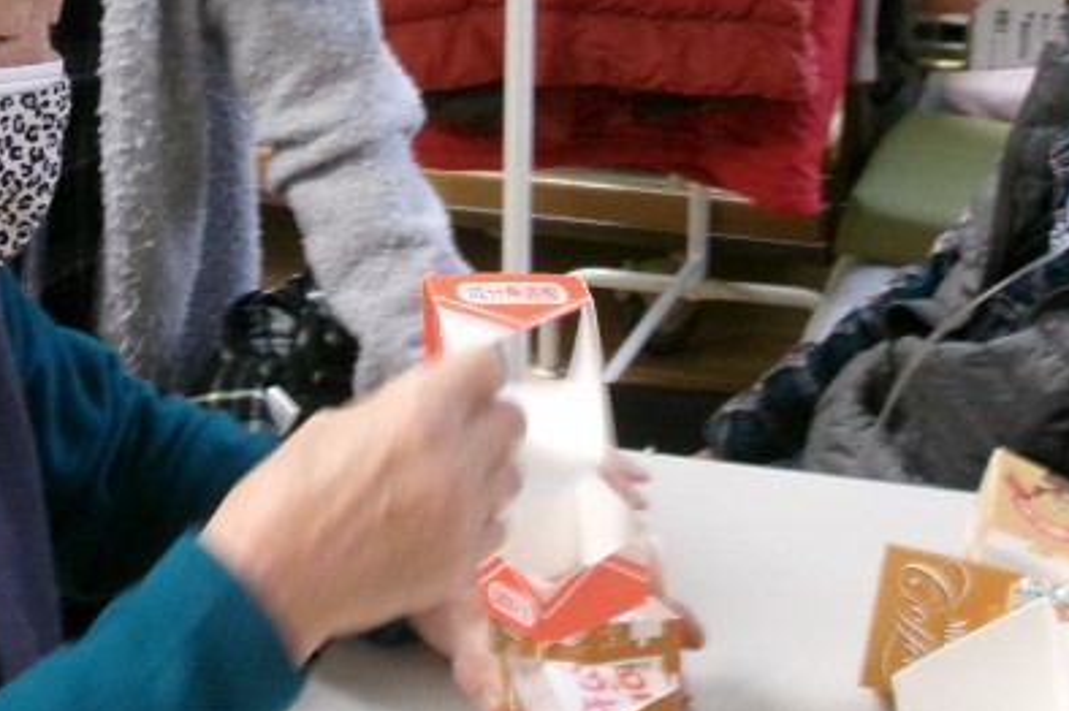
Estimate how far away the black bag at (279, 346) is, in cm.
153.8
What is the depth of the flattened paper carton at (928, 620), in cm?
112.3
